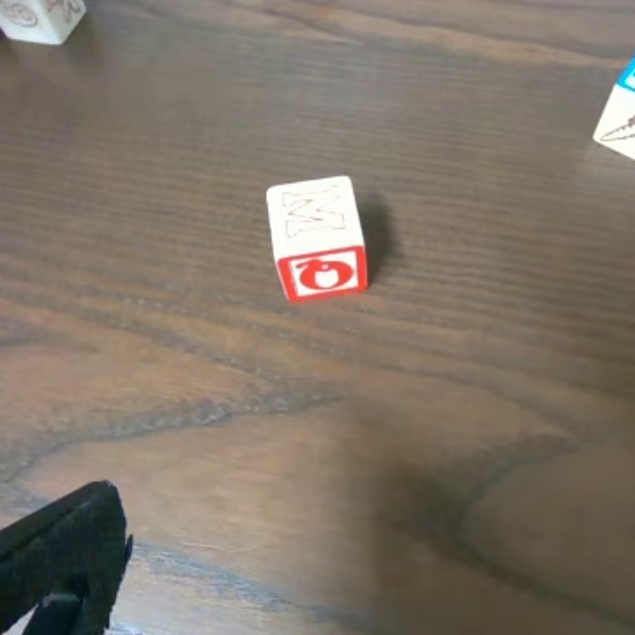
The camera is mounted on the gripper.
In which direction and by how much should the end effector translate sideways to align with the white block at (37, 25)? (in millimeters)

left 172

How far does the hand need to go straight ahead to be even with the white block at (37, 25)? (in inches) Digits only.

9.0

